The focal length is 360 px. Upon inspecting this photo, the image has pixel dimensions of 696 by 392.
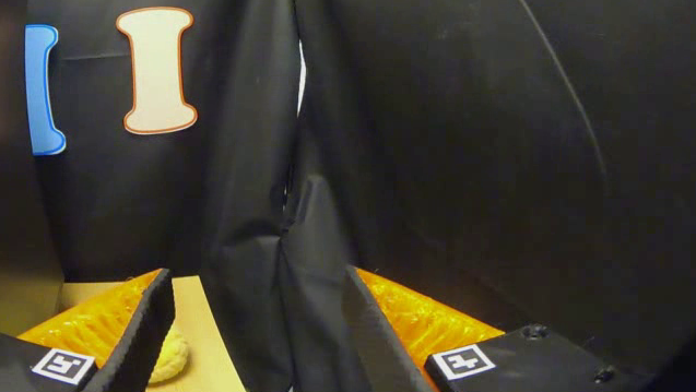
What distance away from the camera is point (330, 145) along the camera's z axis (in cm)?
71.9

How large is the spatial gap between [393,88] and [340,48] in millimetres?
176

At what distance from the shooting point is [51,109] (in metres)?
0.483

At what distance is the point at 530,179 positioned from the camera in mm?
294

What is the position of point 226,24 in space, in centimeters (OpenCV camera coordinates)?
(-25.6, -42.9, 65.2)

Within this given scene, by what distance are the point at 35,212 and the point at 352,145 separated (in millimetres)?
556

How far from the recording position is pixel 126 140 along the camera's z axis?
0.614 m

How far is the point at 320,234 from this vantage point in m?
0.841

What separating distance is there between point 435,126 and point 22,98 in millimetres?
565

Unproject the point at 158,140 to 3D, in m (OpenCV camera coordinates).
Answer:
(-0.402, -0.126, 0.661)

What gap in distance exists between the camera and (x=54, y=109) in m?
0.486

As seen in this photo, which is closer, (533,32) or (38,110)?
(533,32)

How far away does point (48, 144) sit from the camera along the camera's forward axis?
479 mm

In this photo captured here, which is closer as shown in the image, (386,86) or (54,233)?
(386,86)

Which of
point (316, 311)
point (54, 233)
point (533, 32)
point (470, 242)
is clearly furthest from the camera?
point (316, 311)

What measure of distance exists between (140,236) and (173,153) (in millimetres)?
251

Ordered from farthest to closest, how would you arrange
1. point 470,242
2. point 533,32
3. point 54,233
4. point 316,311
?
point 316,311 → point 54,233 → point 470,242 → point 533,32

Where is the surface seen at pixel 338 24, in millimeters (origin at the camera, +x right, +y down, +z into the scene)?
(-4, -317, 517)

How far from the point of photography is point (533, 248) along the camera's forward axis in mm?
305

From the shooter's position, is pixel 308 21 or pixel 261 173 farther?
pixel 261 173

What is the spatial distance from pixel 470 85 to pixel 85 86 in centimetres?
67.4

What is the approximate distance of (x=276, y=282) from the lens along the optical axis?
3.019 ft

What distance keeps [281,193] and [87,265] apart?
1.753 ft
